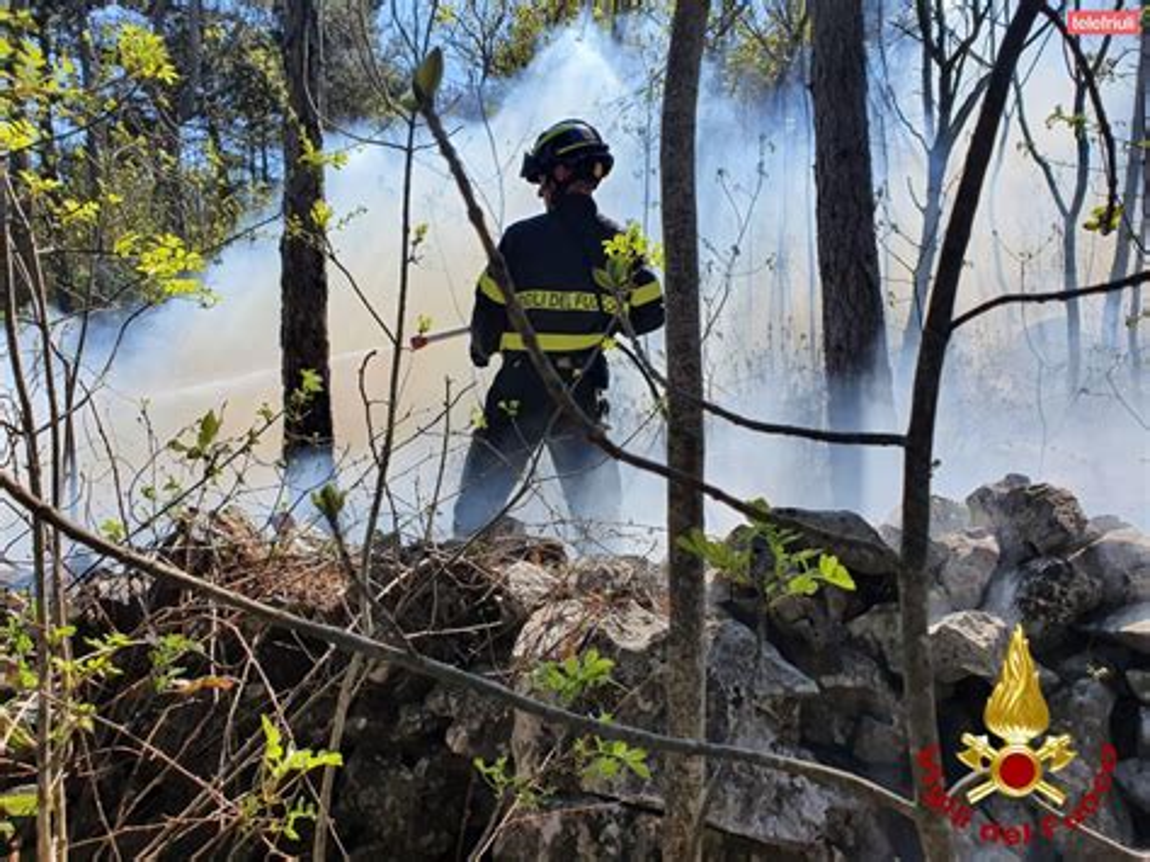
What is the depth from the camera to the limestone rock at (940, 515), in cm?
305.7
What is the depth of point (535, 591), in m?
2.488
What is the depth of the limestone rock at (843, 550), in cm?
231.8
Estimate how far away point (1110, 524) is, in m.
2.619
